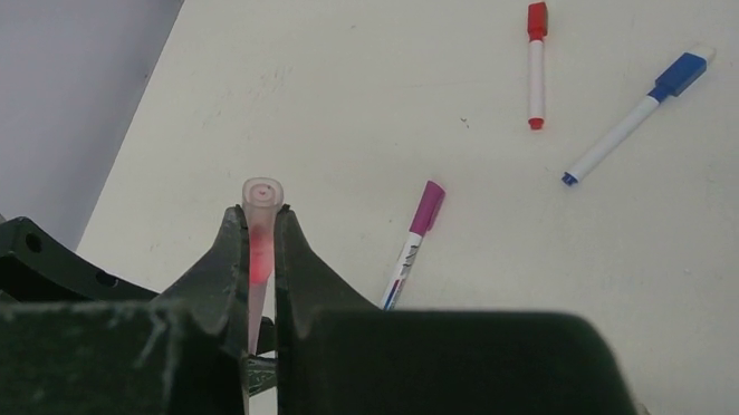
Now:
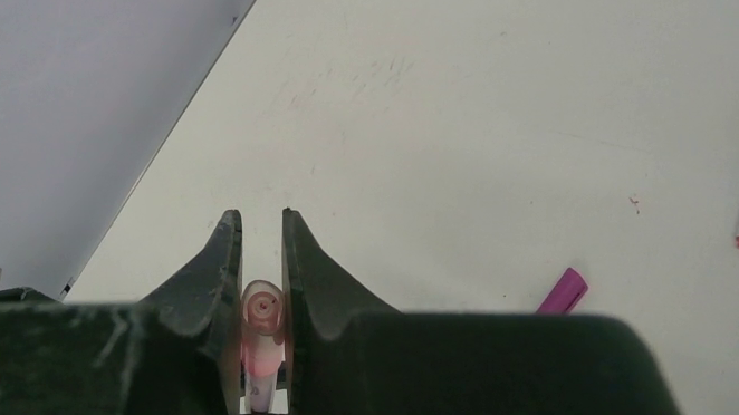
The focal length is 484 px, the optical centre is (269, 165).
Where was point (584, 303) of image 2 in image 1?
[445, 204]
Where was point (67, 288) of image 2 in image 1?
hidden
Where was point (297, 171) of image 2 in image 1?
[216, 178]
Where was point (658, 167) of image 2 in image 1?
[473, 90]
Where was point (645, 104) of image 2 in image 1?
[457, 48]
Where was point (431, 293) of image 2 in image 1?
[336, 238]
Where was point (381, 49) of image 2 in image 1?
[265, 63]
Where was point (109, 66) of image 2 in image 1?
[37, 135]
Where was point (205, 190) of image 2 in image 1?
[142, 219]
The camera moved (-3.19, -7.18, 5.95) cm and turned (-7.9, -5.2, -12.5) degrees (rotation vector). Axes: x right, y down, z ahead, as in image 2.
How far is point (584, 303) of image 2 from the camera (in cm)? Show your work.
Same point in image 1: (445, 204)
Lens distortion: small
With the camera's turn undone = (445, 204) rotated by (7.9, 5.2, 12.5) degrees = (489, 181)
Parallax in y = 181 - 303 = -122 px
Pixels from centre = 181 - 165 = 16 px
Depth = (focal length * move down - pixels from centre * move ahead) / parallax = (484 * (-7.18) - 16 * 5.95) / (-122) = (-3475.12 - 95.2) / (-122) = -3570.32 / (-122) = 29.3 cm
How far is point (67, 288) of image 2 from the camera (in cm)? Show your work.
Same point in image 1: hidden, so can't triangulate
Depth: about 69.9 cm
